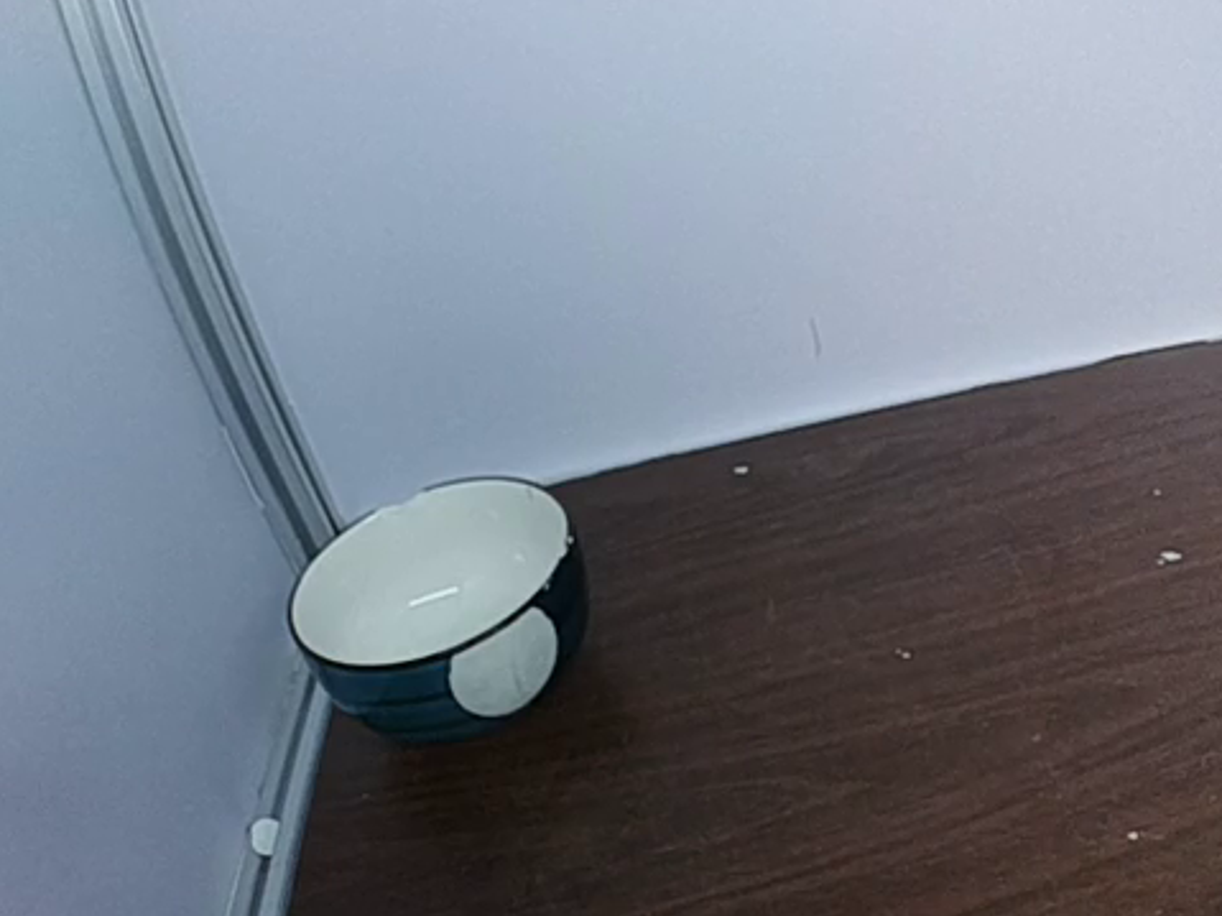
1. The dark blue bowl width? Use cm.
10.1 centimetres.
